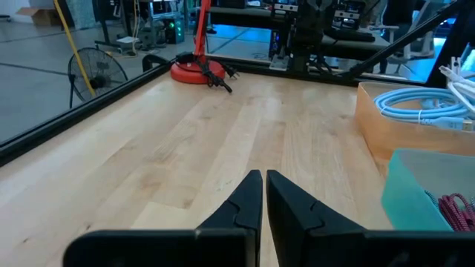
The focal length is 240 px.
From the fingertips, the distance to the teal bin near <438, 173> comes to 28.7 centimeters.
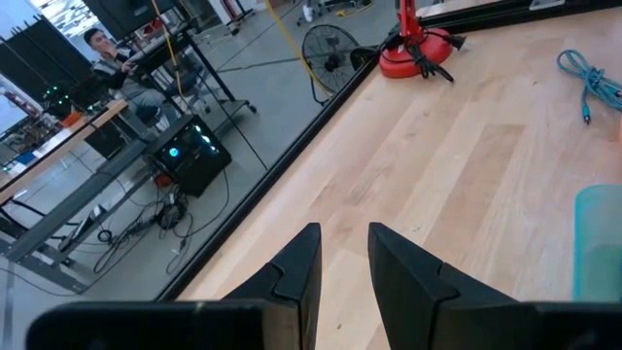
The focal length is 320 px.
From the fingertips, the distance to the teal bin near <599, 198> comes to 31.6 centimeters.
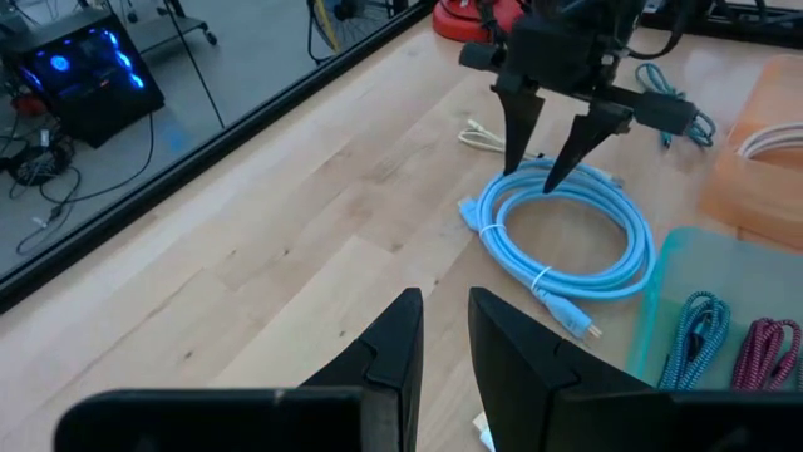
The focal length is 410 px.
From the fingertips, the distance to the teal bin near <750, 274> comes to 33.0 centimeters.
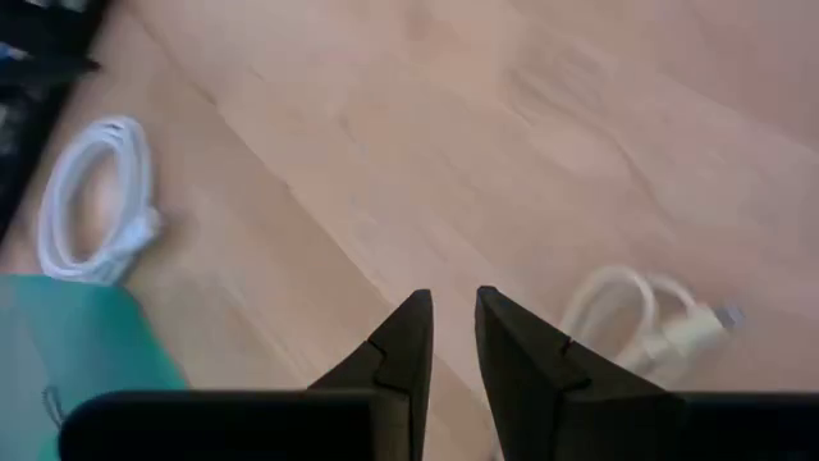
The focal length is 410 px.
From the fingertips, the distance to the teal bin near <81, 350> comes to 29.1 centimeters.
